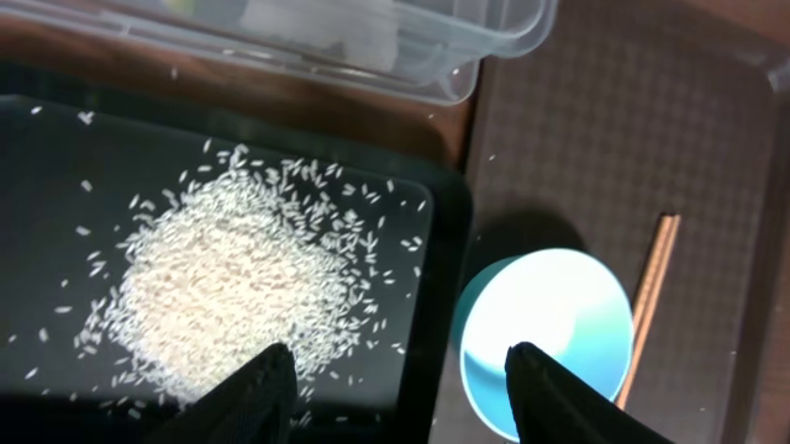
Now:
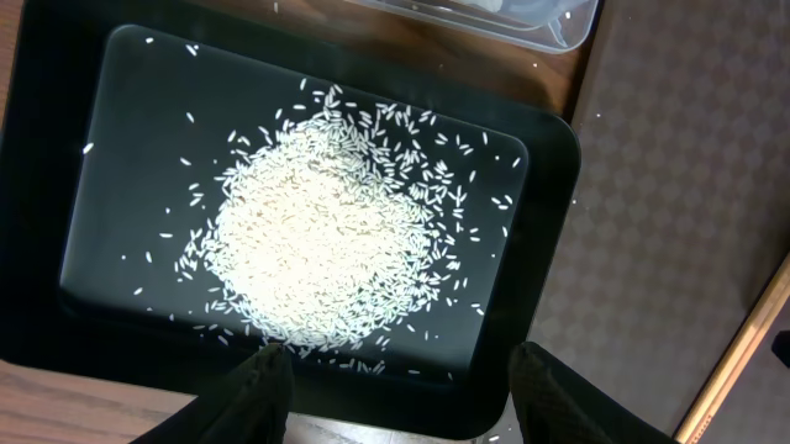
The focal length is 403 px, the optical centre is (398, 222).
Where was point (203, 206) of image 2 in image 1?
[104, 275]
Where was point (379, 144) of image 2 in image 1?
[288, 199]
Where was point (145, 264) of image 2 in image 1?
[39, 343]
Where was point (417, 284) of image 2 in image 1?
[337, 331]
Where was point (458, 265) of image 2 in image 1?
[376, 308]
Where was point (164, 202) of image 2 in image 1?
[59, 275]
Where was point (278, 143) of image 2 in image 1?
[184, 205]
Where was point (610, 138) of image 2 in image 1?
[504, 178]
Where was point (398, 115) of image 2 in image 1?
[304, 170]
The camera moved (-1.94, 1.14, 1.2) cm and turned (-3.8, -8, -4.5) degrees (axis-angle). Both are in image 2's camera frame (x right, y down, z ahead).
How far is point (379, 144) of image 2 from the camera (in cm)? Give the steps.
Same point in image 1: (288, 199)
Lens distortion: small
With the camera's turn undone = (288, 199) rotated by (3.8, 8, 4.5) degrees = (349, 167)
Disparity in x = 349 − 379 = -30 px
Pixels from centre = 349 − 398 = -49 px
Depth = (focal length × move right − pixels from centre × move ahead) ÷ disparity = (403 × (-1.94) − (-49) × 1.2) ÷ (-30) = (-781.82 − (-58.8)) ÷ (-30) = -723.02 ÷ (-30) = 24.1 cm
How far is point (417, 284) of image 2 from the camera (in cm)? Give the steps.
Same point in image 1: (337, 331)
Lens distortion: small
With the camera's turn undone = (337, 331) rotated by (3.8, 8, 4.5) degrees = (387, 299)
Disparity in x = 387 − 417 = -30 px
Pixels from centre = 387 − 398 = -11 px
Depth = (focal length × move right − pixels from centre × move ahead) ÷ disparity = (403 × (-1.94) − (-11) × 1.2) ÷ (-30) = (-781.82 − (-13.2)) ÷ (-30) = -768.62 ÷ (-30) = 25.6 cm
